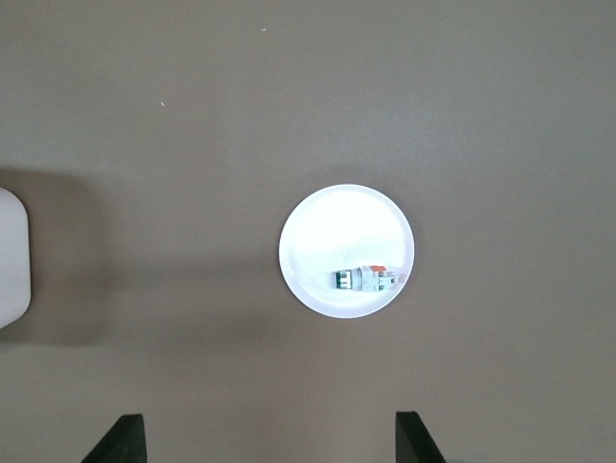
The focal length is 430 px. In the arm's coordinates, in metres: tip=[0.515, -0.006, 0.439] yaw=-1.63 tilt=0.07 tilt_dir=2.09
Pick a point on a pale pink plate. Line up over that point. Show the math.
Pale pink plate: pixel (324, 236)
Where the gripper would land: (307, 259)
Gap right in the picture ~ 0.024 m
Gap up in the picture ~ 0.031 m
Picture right, in the arm's axes = (cos(yaw), sin(yaw)) = (cos(-1.63), sin(-1.63)) = (-0.059, -0.998)
Picture up, in the arm's axes = (-sin(yaw), cos(yaw)) = (0.998, -0.059)
Move = gap right * picture right + gap up * picture up = 0.024 * (-0.059, -0.998) + 0.031 * (0.998, -0.059) = (0.030, -0.026) m
Goal = tip + move = (0.515, -0.006) + (0.030, -0.026) = (0.545, -0.032) m
Distance to move = sqrt(0.030**2 + (-0.026)**2) = 0.040 m
Already lined up (within 0.02 m)? 0.040 >= 0.02, so no
